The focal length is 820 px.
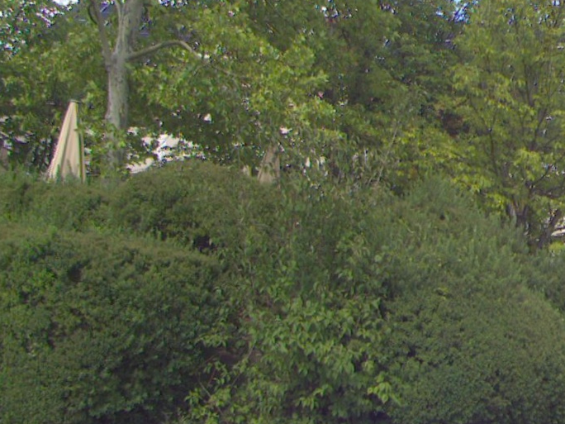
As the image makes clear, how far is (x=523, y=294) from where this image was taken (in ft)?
18.7

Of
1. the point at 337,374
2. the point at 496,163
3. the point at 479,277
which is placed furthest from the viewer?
the point at 496,163

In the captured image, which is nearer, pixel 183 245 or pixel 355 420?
pixel 355 420

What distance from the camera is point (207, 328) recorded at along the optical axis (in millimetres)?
5714

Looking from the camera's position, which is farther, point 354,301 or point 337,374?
point 354,301

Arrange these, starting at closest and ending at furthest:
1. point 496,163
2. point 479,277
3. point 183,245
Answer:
point 479,277
point 183,245
point 496,163

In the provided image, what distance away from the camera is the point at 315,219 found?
17.9ft

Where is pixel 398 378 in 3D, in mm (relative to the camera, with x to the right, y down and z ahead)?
(752, 1057, 5347)

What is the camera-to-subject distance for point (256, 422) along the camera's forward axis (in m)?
5.72

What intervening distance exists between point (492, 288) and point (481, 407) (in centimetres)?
82

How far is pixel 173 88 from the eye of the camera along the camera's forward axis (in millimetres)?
13084

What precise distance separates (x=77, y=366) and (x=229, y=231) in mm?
1214

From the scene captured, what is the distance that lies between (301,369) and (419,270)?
1.05 metres

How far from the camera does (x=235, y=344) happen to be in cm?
606

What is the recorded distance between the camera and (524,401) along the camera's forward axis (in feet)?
17.9

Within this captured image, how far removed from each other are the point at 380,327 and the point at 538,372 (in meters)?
1.18

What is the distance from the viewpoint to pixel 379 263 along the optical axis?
18.8ft

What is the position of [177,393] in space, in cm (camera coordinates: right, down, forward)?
(-69, 117, 570)

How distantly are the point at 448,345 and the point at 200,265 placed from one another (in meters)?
1.84

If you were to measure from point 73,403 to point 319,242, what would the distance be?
1786 millimetres

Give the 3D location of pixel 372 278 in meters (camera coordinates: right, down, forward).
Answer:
(0.62, 0.43, 5.73)

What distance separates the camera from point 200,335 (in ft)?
18.6
